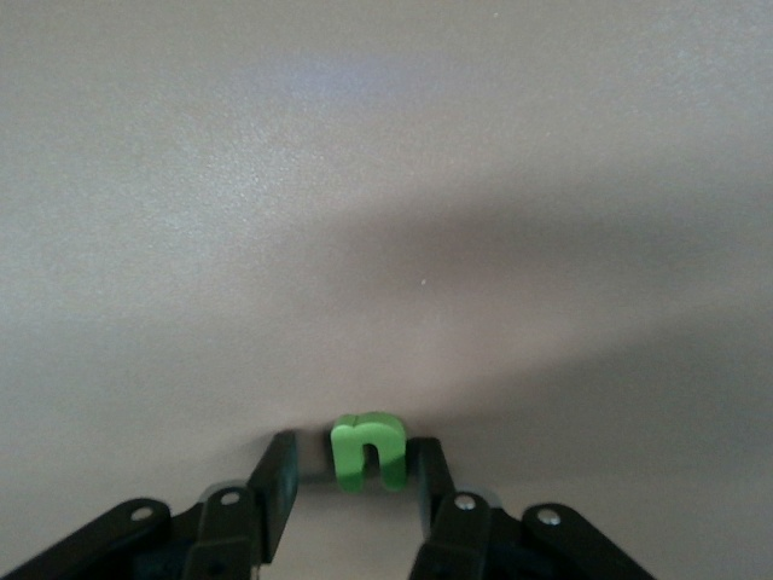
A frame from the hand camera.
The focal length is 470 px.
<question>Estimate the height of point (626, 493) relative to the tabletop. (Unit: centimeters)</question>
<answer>0.0cm</answer>
